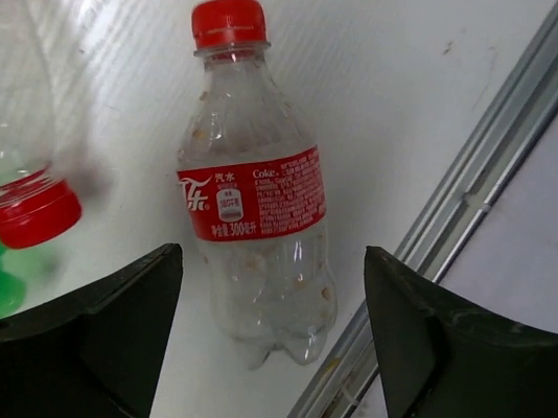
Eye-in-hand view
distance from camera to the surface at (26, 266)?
7.9 inches
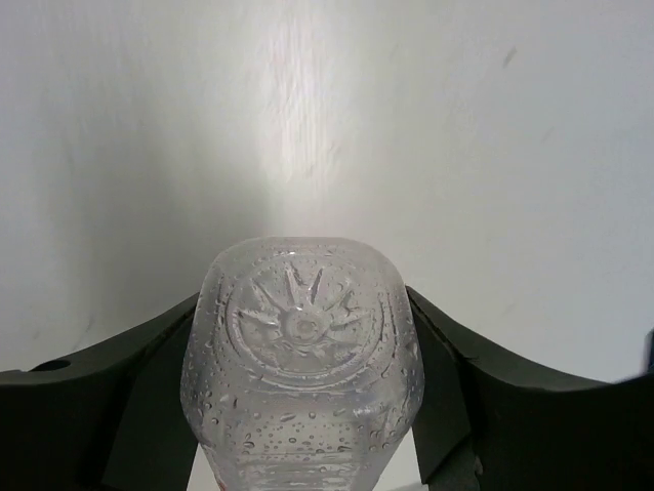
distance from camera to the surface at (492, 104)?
12.6 inches
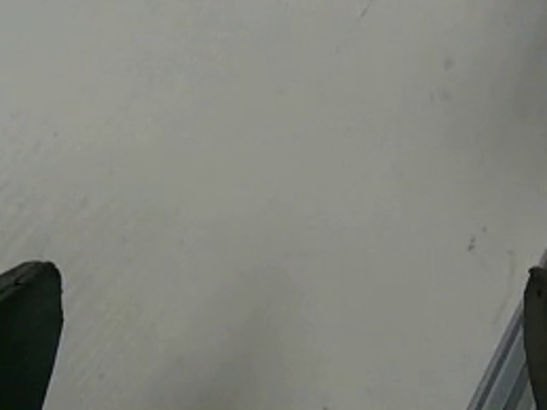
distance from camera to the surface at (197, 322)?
12.2 inches
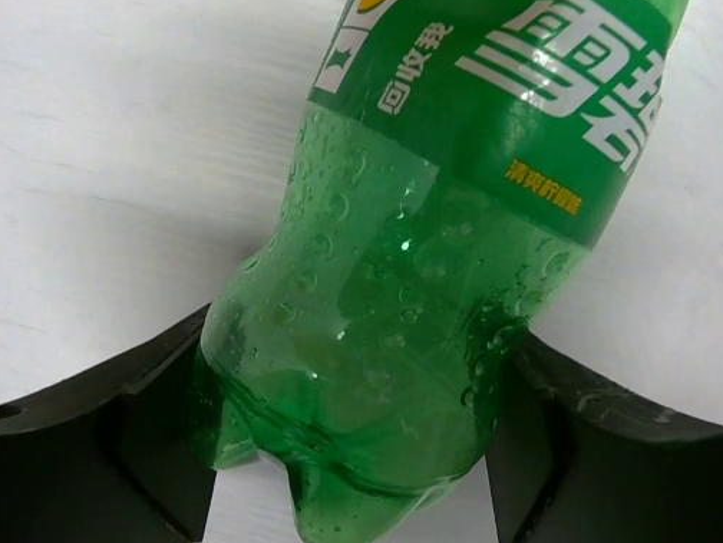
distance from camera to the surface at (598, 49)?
3.1 inches
